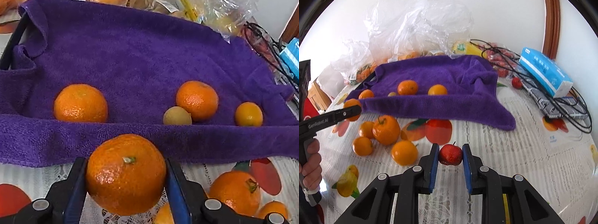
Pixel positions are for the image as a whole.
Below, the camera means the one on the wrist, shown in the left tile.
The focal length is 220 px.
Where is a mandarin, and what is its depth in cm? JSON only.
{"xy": [126, 173], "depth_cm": 9.6}
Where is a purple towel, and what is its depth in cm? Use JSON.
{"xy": [130, 59], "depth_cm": 25.6}
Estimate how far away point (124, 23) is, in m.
0.295
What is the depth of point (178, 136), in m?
0.156
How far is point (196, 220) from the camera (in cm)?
7.0
